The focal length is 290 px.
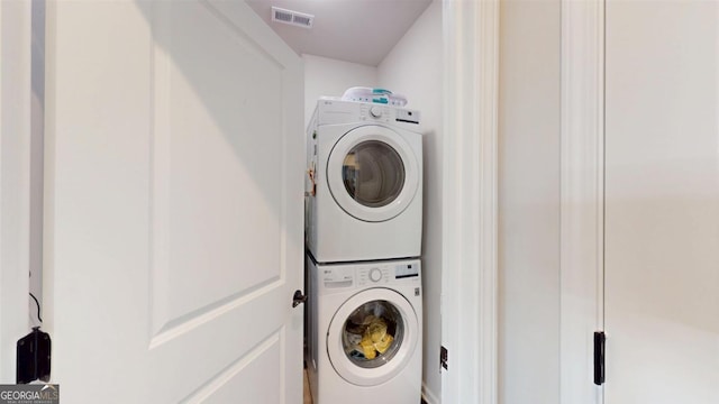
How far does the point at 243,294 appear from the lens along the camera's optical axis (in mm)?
903

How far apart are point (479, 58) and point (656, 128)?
0.36m

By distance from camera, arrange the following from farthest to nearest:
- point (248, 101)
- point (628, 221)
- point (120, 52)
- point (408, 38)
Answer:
point (408, 38) → point (248, 101) → point (120, 52) → point (628, 221)

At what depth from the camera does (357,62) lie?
8.67ft

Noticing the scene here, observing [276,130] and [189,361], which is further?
[276,130]

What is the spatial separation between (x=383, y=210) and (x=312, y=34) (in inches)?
60.2

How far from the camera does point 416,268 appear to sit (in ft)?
5.58

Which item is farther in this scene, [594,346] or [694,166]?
[594,346]

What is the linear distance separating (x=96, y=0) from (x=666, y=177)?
3.19 ft

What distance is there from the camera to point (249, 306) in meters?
0.91

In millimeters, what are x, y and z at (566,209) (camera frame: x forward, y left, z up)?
(527, -382, -13)

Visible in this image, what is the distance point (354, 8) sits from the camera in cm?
187

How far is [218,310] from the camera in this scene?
2.65 ft

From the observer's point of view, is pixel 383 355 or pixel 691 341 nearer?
pixel 691 341

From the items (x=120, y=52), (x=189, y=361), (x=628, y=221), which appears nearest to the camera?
(x=628, y=221)

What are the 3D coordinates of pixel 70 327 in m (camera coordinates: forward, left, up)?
(0.49, 0.49, -0.21)

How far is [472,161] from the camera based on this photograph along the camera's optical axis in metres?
0.66

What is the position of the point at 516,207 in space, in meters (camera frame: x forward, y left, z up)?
(0.63, -0.35, -0.01)

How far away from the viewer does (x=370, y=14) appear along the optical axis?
6.34 feet

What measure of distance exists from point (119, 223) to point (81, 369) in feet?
0.85

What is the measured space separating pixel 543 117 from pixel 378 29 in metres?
1.91

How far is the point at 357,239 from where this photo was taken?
1.58m

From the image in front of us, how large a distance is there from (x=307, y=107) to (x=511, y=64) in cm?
210
